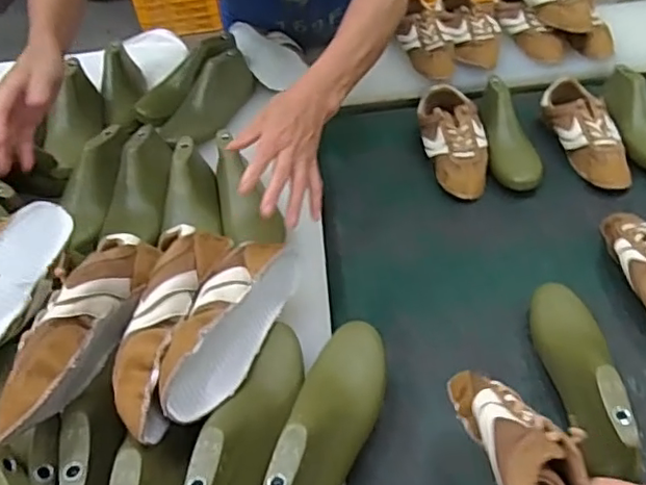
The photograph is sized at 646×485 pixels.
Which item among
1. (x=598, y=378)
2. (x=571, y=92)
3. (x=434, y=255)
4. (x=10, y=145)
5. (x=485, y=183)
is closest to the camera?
(x=598, y=378)

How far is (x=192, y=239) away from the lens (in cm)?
65.4

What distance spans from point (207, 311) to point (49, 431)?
0.179m

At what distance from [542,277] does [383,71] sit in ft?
1.787

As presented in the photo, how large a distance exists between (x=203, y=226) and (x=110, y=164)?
0.673ft

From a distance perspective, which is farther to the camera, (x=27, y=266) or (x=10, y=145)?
(x=10, y=145)

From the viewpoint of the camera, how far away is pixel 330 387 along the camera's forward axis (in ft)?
2.014

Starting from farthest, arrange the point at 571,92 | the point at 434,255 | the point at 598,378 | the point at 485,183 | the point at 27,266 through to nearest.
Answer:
the point at 571,92
the point at 485,183
the point at 434,255
the point at 27,266
the point at 598,378

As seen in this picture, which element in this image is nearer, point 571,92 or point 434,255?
point 434,255

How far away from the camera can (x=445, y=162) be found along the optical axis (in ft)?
3.063

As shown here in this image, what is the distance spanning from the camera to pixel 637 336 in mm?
709

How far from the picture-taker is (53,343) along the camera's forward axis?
1.751ft

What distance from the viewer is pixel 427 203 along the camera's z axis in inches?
36.82

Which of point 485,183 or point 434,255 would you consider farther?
point 485,183

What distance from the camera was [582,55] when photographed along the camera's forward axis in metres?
1.075

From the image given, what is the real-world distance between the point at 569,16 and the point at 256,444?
0.932m

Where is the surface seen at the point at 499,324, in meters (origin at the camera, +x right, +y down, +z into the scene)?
(0.223, 0.103, 0.750)

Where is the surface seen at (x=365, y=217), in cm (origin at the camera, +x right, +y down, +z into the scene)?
(6.7, -3.9, 92.8)

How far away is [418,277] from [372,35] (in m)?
0.321

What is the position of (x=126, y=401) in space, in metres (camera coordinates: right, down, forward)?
(-0.170, 0.138, 0.542)

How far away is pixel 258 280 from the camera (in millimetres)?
657

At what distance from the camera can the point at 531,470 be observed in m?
0.414
